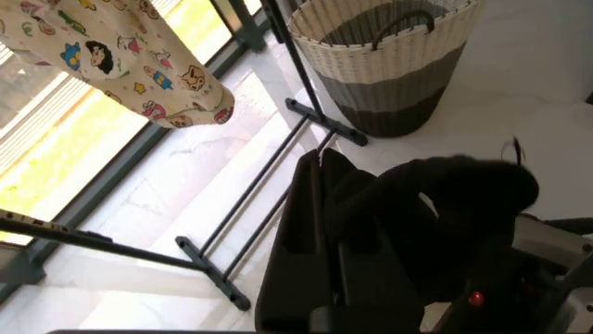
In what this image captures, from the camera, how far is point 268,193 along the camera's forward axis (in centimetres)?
109.5

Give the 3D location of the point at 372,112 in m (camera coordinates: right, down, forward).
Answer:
(0.245, -0.176, 0.960)

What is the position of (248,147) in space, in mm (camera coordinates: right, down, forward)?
(-185, -83, 1198)

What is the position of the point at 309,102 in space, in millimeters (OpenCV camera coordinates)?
(54, -263, 1215)

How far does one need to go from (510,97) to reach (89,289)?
63.99 inches

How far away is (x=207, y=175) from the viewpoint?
118.7 centimetres

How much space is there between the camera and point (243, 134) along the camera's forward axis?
4.044 ft

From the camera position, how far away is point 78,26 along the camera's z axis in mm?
462

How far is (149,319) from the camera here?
3.267 ft

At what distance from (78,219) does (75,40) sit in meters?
0.947

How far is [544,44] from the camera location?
1057 millimetres

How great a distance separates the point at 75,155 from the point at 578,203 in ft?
5.552

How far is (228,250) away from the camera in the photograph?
3.438 ft

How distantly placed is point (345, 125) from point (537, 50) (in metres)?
0.716

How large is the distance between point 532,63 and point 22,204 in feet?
6.301

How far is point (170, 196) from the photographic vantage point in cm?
118.7

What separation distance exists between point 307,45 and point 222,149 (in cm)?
57.8

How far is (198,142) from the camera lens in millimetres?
1273
